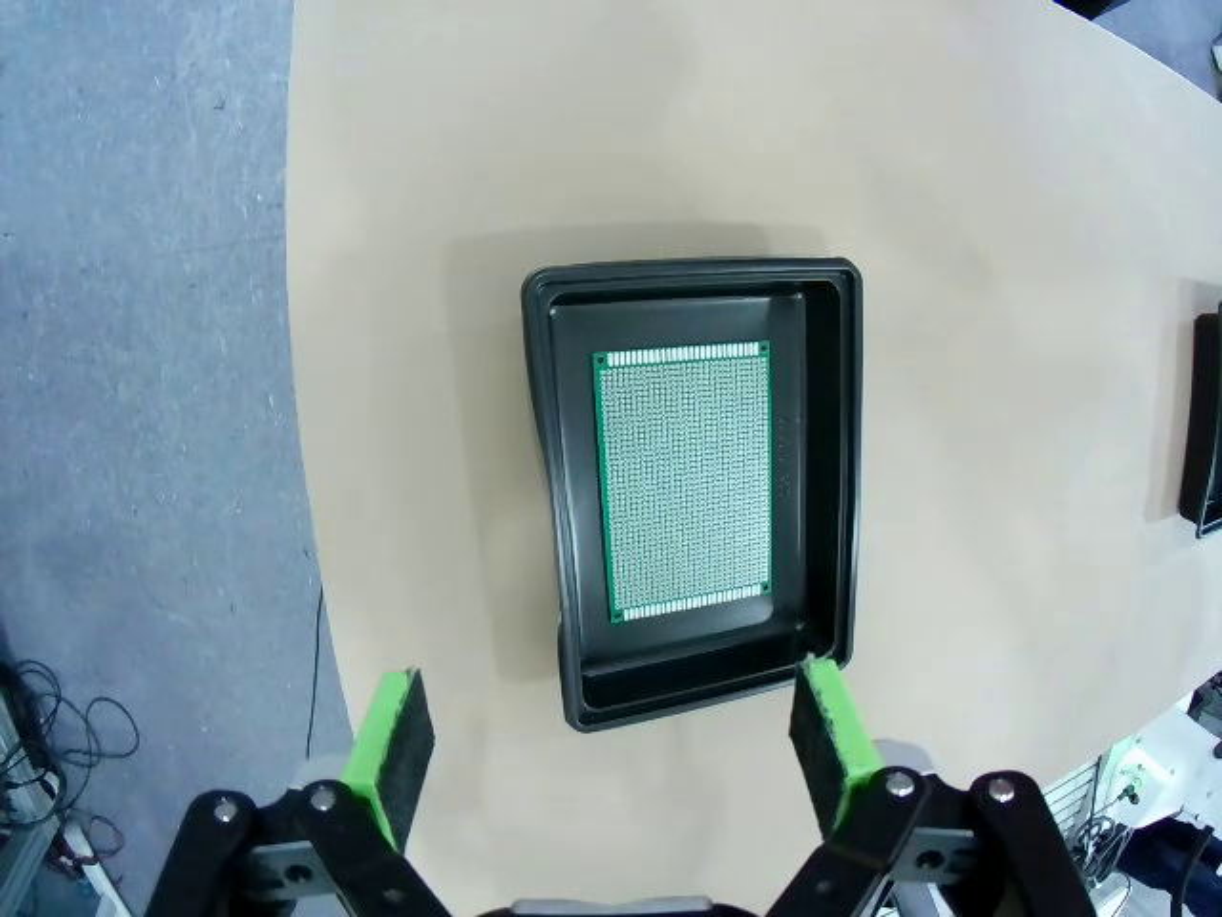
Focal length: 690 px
Lengthwise, the board @ x=686, y=482 comes in at around 11.8 centimetres.
